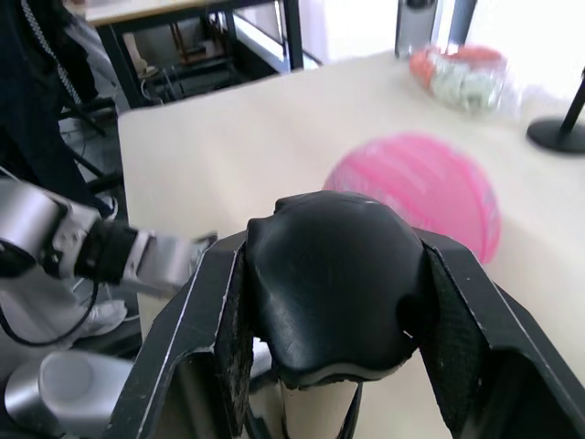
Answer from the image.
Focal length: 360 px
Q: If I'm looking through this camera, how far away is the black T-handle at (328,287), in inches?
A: 2.7 inches
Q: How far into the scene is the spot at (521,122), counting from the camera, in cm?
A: 61.6 centimeters
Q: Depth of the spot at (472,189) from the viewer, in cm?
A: 29.7 centimeters
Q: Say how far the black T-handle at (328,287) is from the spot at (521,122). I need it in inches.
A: 27.4 inches
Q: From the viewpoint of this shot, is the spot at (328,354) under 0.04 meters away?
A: No
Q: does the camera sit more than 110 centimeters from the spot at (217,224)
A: No
